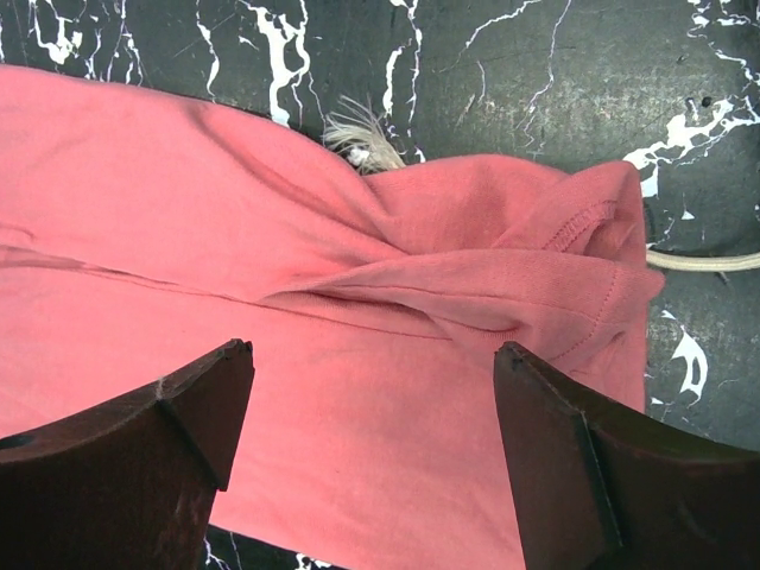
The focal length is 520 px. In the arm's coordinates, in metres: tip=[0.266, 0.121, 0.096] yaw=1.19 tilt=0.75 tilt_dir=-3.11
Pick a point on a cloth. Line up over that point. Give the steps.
Cloth: at (131, 228)
Spot straight below the gripper: (417, 314)
Gap right in the image ≈ -0.161 m
Gap up in the image ≈ 0.026 m
Image right, in the arm's axes = (cos(yaw), sin(yaw)) = (cos(1.19), sin(1.19)) = (0.372, 0.928)
Image up, in the arm's axes = (-sin(yaw), cos(yaw)) = (-0.928, 0.372)
Move = gap right * image right + gap up * image up = -0.161 * (0.372, 0.928) + 0.026 * (-0.928, 0.372) = (-0.084, -0.140) m
Target = tip + move = (0.266, 0.121) + (-0.084, -0.140) = (0.182, -0.019) m
Distance to move = sqrt((-0.084)^2 + (-0.140)^2) = 0.163 m
Lined up to begin with (within 0.02 m)? 0.163 >= 0.02, so no
